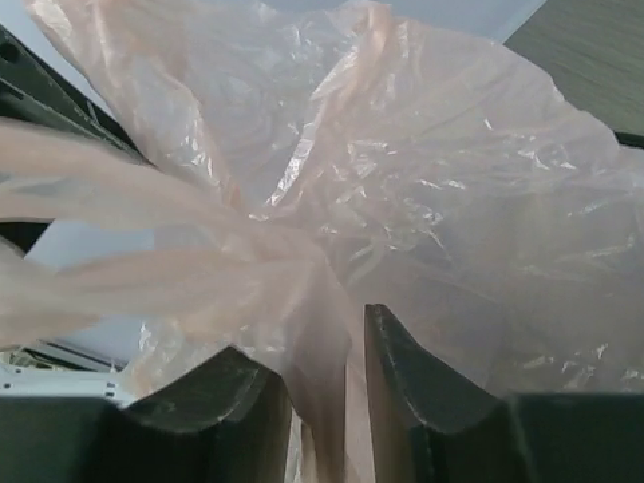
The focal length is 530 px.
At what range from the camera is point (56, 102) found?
8.52 inches

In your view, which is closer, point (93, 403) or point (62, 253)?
point (93, 403)

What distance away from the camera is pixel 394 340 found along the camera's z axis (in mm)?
109

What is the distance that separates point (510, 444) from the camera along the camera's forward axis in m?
0.04

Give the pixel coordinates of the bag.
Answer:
(309, 291)

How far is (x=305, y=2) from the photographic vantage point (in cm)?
65.9

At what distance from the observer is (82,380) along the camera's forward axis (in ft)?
1.69

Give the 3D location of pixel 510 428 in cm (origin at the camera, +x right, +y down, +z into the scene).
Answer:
(1.4, 1.3, 3.7)

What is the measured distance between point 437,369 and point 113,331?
0.85 metres

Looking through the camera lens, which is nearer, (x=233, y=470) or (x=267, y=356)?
(x=233, y=470)

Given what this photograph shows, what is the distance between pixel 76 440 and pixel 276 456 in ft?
0.26

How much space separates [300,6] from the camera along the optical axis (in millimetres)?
660

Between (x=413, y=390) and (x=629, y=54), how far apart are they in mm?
616

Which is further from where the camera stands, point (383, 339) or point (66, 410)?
point (383, 339)

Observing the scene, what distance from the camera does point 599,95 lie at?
0.56 meters

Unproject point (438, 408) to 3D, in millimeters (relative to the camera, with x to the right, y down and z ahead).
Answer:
(17, 24, 74)

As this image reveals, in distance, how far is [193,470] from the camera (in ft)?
0.17

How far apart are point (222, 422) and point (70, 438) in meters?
0.03
